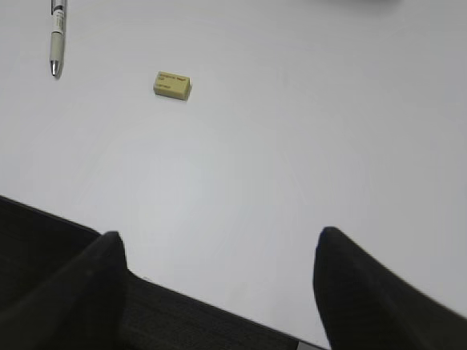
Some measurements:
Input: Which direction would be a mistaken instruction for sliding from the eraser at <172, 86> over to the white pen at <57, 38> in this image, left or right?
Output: right
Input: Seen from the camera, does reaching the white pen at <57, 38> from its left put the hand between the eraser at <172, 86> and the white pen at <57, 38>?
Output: no
